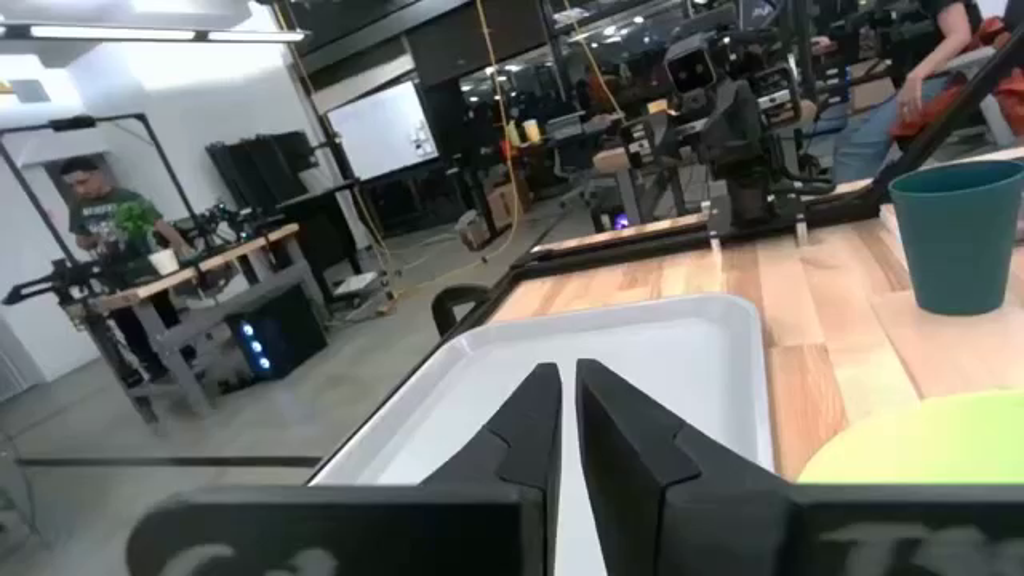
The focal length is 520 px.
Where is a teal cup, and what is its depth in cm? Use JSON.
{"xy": [954, 199], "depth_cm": 37.2}
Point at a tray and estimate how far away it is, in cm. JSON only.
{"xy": [677, 343], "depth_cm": 51.4}
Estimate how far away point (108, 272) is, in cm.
334.4
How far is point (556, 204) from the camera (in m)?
5.03
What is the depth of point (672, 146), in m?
0.55
